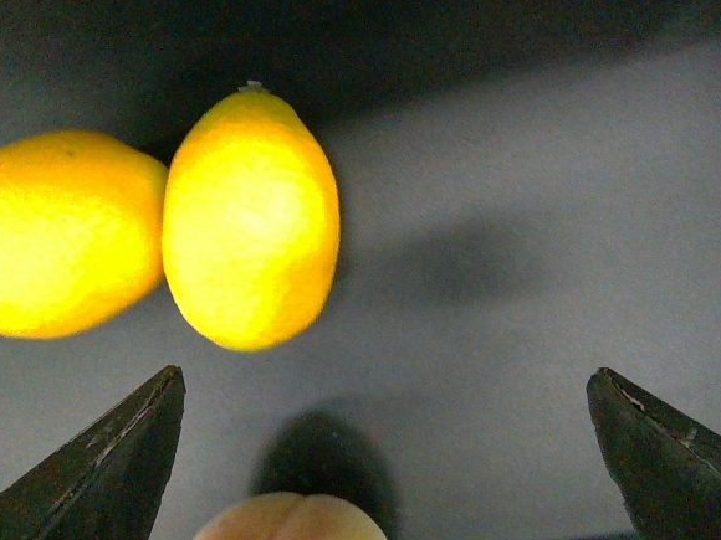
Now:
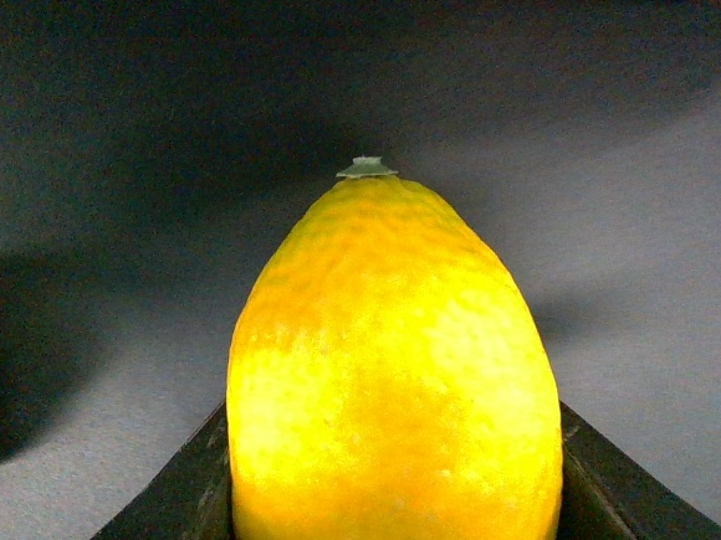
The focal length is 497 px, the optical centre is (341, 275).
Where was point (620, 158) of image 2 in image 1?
[665, 68]
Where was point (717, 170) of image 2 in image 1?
out of view
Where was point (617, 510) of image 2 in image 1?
on the gripper
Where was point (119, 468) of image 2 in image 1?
hidden
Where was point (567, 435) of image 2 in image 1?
on the gripper
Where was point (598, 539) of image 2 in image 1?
on the gripper
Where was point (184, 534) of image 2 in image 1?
on the gripper
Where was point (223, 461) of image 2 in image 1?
on the gripper
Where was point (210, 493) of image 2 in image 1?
on the gripper
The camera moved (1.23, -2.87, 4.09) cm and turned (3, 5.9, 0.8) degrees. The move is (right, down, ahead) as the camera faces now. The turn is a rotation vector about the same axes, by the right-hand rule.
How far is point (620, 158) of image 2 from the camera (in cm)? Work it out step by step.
Match in image 1: (665, 68)
Lens distortion: small
Corrected for the turn = (665, 68) rotated by (-3, -5.9, -0.8) degrees = (589, 105)
Shift in y = 105 - 158 = -53 px
Pixels from centre = 105 - 275 = -170 px
Depth = (focal length × move down - pixels from centre × move ahead) / shift = (497 × (-2.87) - (-170) × 4.09) / (-53) = (-1426.39 - (-695.3)) / (-53) = -731.09 / (-53) = 13.8 cm
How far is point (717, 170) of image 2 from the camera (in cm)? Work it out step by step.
Match in image 1: out of view, so can't triangulate
Depth ≈ 13.2 cm
